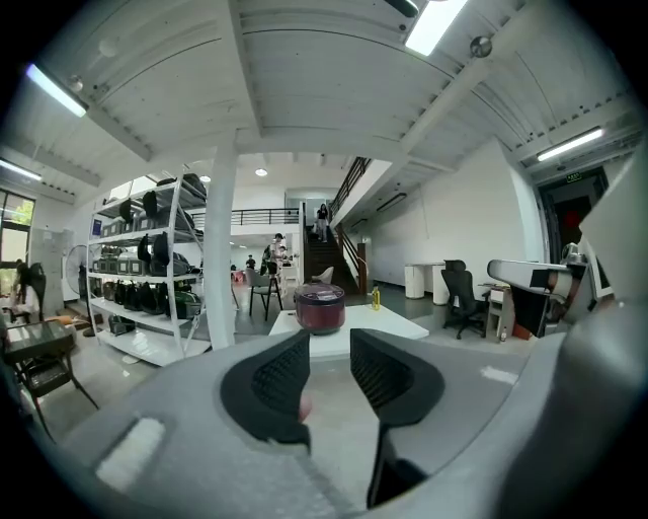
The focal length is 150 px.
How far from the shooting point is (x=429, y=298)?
2752 mm

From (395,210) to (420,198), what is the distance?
1047 mm

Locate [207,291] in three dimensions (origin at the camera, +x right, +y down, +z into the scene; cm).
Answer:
(-125.0, 38.0, 134.8)

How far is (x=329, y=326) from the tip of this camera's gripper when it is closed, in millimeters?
611

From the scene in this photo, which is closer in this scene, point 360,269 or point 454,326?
point 454,326

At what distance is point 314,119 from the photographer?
1.493 metres

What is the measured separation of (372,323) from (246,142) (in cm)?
230.5

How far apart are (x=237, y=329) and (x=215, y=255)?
101.6cm

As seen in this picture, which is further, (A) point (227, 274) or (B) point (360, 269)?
(B) point (360, 269)

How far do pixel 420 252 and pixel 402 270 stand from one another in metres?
0.856

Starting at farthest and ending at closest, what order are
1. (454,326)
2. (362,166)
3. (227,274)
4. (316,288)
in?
(362,166) → (454,326) → (227,274) → (316,288)

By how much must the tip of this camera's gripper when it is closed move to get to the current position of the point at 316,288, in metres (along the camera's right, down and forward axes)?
(-0.056, 0.113, 0.645)

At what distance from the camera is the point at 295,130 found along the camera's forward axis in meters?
1.613

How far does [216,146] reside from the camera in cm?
143.8

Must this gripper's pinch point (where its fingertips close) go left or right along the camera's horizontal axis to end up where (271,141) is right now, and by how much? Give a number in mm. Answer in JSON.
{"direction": "left", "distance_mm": 676}

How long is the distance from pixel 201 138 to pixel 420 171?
372.9 centimetres

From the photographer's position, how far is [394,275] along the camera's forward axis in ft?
14.197

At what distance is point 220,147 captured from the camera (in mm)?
1428

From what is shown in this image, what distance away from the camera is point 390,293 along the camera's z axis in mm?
3540

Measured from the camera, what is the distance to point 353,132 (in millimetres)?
1724

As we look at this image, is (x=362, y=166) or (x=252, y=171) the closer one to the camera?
(x=362, y=166)

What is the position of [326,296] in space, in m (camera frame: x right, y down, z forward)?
(0.003, 0.189, 0.687)

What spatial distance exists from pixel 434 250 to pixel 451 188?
4.256 feet

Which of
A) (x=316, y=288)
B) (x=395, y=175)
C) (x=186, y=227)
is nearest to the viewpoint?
(x=316, y=288)

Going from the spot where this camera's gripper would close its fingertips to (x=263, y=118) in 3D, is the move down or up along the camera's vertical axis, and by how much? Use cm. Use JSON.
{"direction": "up", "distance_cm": 170.6}

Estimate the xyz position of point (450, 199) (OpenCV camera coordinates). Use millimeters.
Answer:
(2328, -1056, 2309)

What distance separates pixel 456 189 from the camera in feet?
6.997
